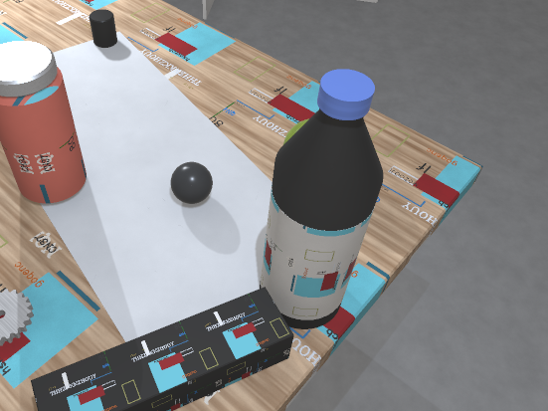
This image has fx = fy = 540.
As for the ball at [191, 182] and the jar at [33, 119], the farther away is the ball.
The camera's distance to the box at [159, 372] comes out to 36 cm.
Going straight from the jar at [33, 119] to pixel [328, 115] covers 25 cm.
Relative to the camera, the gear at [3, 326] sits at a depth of 41 cm.
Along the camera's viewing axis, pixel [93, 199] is 51 cm out.
